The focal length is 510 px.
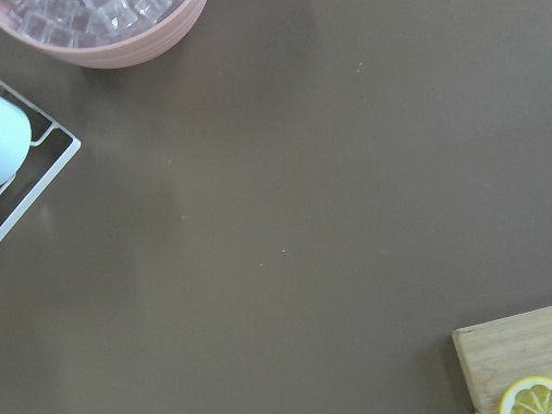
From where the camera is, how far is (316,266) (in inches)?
18.48

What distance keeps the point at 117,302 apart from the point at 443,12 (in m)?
0.427

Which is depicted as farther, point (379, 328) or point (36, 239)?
point (36, 239)

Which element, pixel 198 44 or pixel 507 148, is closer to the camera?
pixel 507 148

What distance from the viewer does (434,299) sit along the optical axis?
459 mm

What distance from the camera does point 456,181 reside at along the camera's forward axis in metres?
0.478

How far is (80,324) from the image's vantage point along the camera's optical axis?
0.472 meters

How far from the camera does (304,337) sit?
0.458 m

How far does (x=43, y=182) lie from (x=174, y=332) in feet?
0.657

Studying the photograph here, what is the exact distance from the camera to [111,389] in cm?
45.9

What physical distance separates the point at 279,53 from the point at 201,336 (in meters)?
0.286

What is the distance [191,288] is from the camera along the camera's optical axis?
1.548 feet

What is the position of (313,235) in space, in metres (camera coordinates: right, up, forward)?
(0.034, -0.027, 0.475)

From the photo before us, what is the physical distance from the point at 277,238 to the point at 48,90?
0.284m

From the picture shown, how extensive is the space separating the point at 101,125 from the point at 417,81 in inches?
12.48

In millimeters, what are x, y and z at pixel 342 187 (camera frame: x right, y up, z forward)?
(62, 18, 481)

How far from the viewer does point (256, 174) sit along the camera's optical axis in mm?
489

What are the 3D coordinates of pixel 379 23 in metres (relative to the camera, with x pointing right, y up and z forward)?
(0.103, 0.184, 0.511)

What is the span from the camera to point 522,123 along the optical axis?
0.482m

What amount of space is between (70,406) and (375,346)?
283mm
